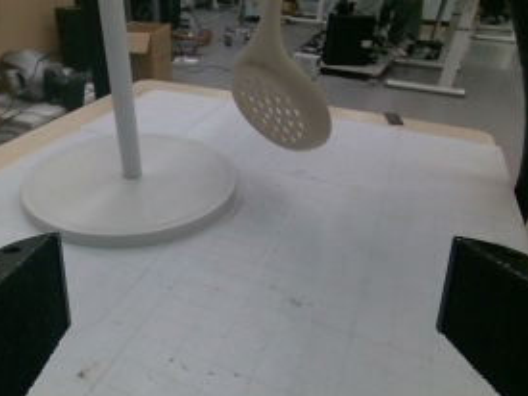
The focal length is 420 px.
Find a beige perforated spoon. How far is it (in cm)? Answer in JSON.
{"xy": [277, 97], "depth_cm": 32.9}
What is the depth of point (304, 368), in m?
0.248
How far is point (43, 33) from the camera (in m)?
2.818
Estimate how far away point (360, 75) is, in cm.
320.4
